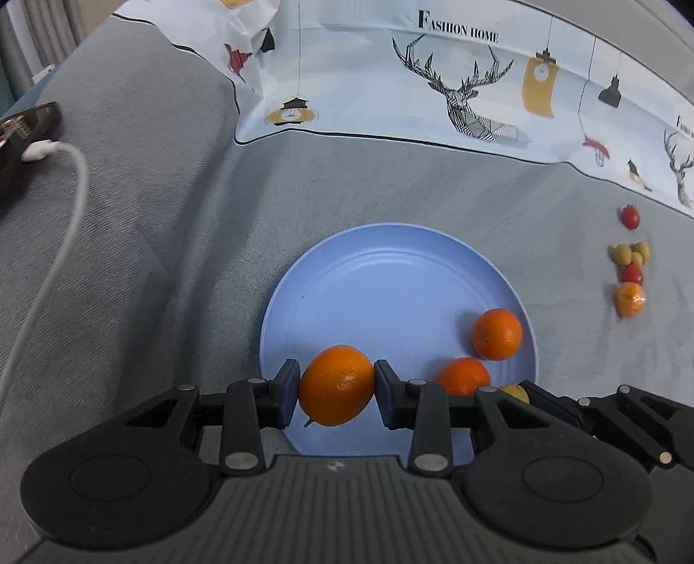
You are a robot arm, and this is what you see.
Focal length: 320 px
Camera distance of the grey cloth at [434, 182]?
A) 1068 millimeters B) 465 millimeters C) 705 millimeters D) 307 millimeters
D
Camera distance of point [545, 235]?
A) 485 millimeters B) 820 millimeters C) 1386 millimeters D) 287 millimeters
D
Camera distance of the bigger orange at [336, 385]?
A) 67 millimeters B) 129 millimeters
B
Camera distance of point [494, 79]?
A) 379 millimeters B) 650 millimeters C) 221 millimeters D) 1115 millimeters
A
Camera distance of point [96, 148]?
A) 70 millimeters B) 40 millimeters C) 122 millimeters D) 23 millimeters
C
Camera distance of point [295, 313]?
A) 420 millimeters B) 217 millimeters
B
